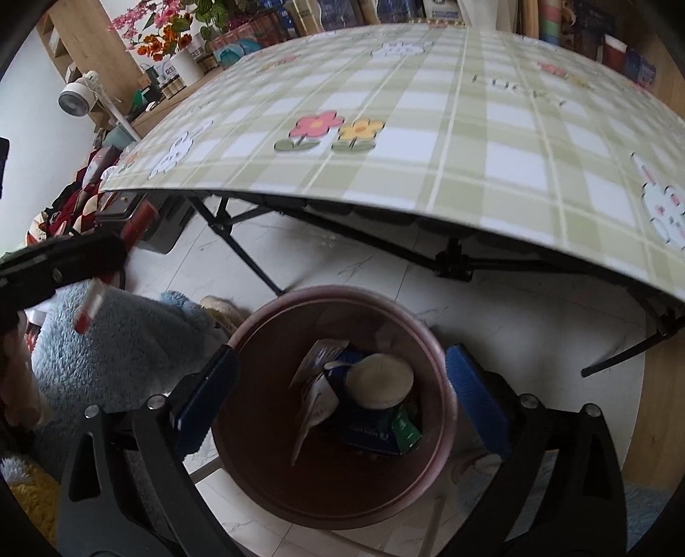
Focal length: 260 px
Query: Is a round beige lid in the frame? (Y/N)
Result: Y
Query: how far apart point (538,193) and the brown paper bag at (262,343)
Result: I don't see the brown paper bag anywhere in the frame.
